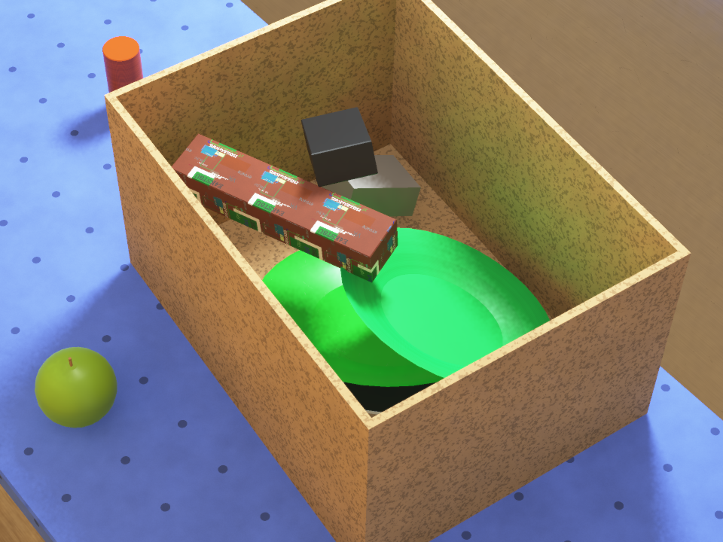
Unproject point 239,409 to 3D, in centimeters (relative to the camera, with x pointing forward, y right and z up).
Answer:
(138.3, -10.7, -12.1)

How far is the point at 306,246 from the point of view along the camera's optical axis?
131.8cm

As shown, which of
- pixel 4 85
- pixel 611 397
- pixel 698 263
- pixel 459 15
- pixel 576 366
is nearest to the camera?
pixel 576 366

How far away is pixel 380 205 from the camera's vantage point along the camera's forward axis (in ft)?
4.882

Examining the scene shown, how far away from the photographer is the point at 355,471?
1.180 meters

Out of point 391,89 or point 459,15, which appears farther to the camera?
point 459,15

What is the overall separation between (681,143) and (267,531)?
26.13 inches

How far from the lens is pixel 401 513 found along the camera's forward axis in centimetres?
123.7

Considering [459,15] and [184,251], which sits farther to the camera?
[459,15]

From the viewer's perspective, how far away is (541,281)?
143.9cm

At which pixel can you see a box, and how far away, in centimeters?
(288, 208), 131.0 centimeters

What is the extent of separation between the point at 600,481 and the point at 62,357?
470 mm

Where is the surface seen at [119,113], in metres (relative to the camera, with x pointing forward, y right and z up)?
(1.308, -0.201, 0.131)

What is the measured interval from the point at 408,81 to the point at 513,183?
164mm

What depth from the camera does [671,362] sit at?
1.911 metres

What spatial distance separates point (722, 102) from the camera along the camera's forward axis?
159.7cm

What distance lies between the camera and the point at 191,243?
4.231 ft

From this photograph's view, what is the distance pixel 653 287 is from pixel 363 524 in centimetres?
29.0
